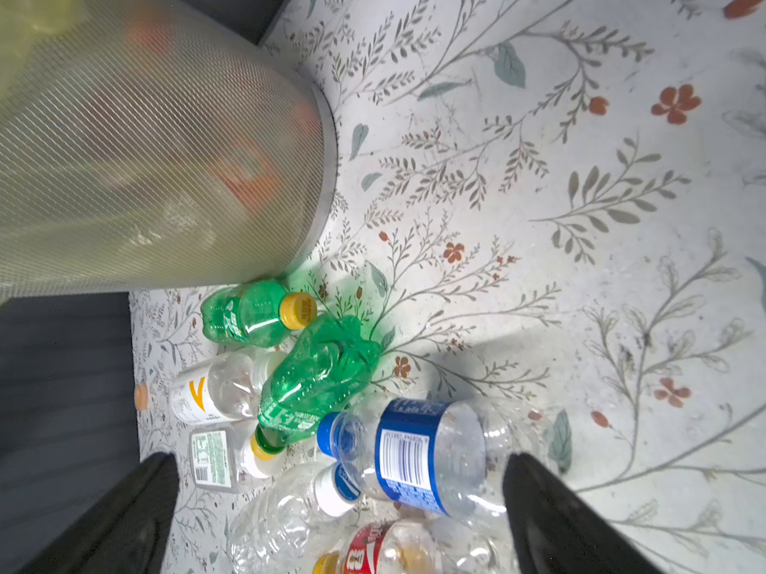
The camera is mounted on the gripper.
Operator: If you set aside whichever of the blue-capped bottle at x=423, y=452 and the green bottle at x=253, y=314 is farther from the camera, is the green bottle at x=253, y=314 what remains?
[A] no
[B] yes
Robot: [A] no
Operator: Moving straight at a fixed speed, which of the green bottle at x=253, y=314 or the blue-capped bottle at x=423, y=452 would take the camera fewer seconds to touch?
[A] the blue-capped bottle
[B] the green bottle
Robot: [A] the blue-capped bottle
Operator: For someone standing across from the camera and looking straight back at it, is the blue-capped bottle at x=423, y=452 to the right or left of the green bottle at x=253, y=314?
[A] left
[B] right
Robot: [A] left
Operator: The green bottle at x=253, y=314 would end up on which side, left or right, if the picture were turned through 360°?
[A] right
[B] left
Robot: [B] left
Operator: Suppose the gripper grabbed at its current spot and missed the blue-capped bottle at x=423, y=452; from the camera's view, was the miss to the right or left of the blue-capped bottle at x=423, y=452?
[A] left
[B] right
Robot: [A] left
